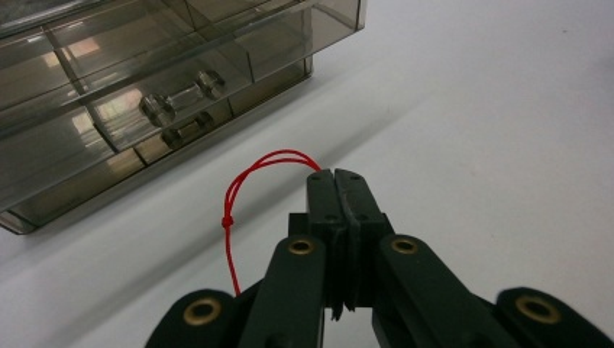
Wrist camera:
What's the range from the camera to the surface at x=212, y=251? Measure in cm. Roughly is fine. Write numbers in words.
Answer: nineteen centimetres
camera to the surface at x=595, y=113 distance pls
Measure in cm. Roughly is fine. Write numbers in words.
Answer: twenty-four centimetres
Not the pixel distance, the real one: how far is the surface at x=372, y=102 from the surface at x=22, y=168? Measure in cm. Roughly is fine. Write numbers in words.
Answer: twenty-two centimetres
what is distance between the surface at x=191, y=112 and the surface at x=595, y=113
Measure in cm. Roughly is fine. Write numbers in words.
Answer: twenty-nine centimetres
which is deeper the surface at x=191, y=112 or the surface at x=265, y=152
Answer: the surface at x=265, y=152
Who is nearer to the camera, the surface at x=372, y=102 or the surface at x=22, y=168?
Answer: the surface at x=22, y=168
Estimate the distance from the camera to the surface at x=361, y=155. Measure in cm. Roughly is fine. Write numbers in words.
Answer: twenty-three centimetres
